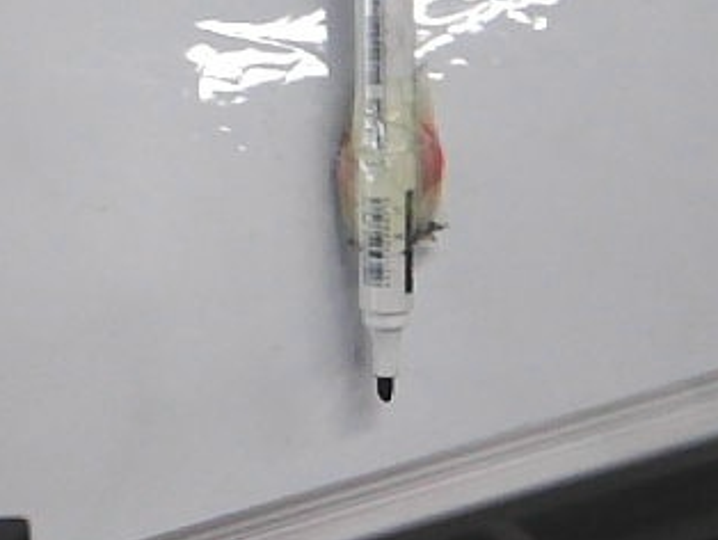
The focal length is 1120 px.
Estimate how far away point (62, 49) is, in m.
0.30
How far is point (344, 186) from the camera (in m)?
0.30
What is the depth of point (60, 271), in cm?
30.8
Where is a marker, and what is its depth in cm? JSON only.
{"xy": [383, 120], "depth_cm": 28.9}
